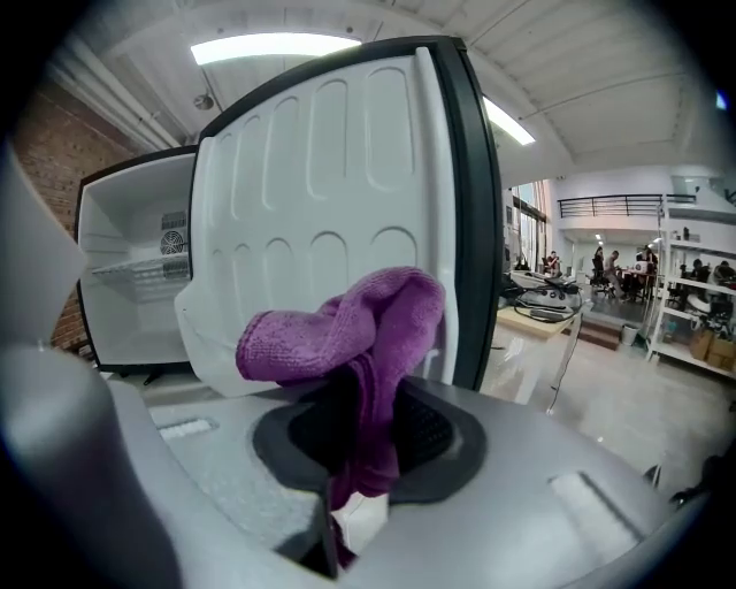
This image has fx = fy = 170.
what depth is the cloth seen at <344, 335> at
88 mm
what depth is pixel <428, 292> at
98 mm
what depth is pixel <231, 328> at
184 mm
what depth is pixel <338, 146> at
114 mm
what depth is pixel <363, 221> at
120 mm
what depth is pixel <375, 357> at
95 mm
